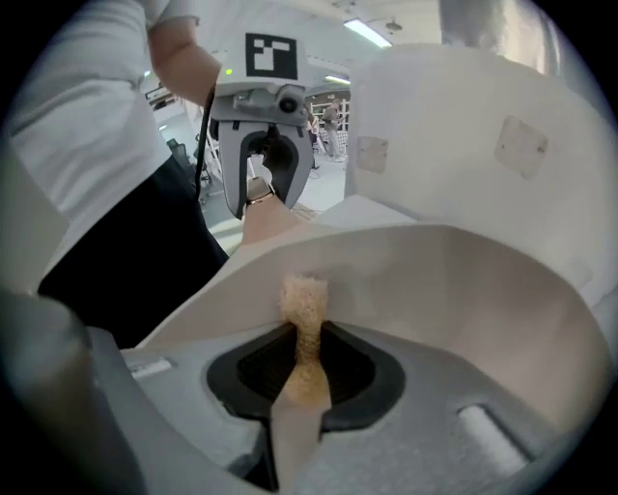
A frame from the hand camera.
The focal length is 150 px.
[INFO] point (239, 172) depth (from camera): 119mm
[INFO] the coarse tan sponge at pixel (304, 299) depth (from camera): 106mm
[INFO] point (243, 193) depth (from camera): 124mm
[INFO] point (393, 172) depth (from camera): 204mm
